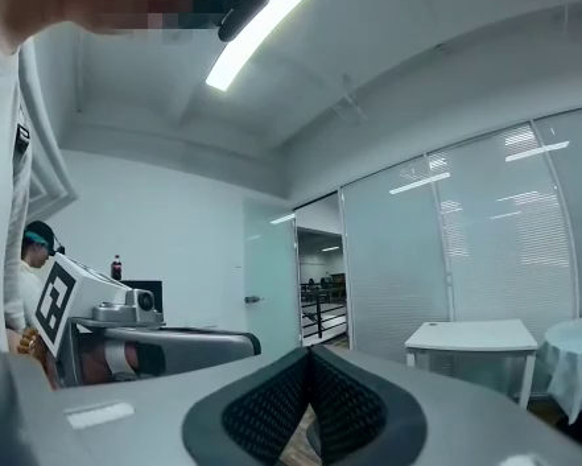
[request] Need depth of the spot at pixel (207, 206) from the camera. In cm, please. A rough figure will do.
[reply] 270 cm
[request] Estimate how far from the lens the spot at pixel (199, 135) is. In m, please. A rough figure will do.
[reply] 2.82 m
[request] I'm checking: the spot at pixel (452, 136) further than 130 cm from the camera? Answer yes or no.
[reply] yes
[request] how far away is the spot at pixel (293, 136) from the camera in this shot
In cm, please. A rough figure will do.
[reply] 374 cm
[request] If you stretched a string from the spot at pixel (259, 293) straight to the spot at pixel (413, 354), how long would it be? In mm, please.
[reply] 2187 mm
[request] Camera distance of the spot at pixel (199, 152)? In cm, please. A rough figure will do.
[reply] 278 cm
